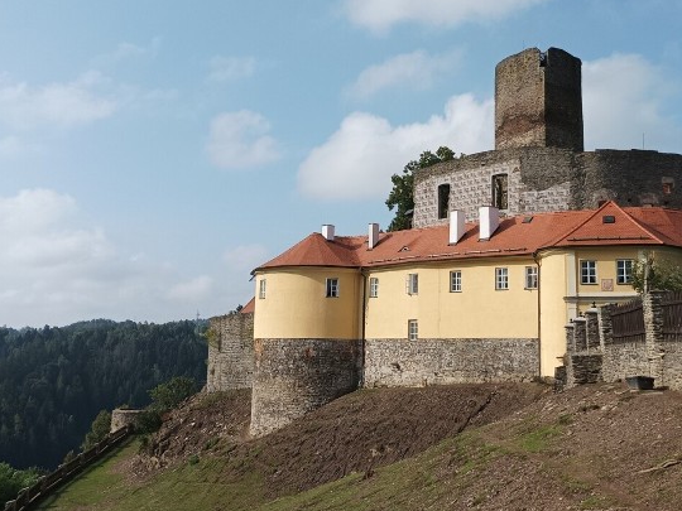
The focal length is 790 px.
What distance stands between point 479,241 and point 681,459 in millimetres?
26285

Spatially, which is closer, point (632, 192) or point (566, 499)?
point (566, 499)

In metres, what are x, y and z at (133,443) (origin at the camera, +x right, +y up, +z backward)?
(-14.30, -12.96, -55.35)

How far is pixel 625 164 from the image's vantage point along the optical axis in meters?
43.9

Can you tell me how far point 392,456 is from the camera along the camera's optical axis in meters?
30.9

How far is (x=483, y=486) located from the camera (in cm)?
1681

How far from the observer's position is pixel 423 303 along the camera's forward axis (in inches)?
1590

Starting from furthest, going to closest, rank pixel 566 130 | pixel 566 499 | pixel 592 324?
1. pixel 566 130
2. pixel 592 324
3. pixel 566 499

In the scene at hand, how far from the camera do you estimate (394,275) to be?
139 feet

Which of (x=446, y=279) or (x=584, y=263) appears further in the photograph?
(x=446, y=279)

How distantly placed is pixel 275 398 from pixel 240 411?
303 inches

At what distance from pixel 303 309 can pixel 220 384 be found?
658 inches

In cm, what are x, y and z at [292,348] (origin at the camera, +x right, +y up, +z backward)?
(-261, -505, -4289)

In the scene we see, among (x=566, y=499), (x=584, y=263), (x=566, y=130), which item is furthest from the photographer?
(x=566, y=130)

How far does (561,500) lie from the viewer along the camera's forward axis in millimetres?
14024

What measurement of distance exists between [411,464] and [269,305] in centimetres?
2304

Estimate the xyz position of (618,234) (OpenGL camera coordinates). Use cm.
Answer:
(1200, 93, -3356)

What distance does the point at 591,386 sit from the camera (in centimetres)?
2477

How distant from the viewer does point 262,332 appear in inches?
1745

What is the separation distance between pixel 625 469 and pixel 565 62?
130ft

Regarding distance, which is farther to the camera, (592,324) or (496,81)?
(496,81)

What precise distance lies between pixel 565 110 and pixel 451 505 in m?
37.5

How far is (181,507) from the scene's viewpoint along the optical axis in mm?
35537
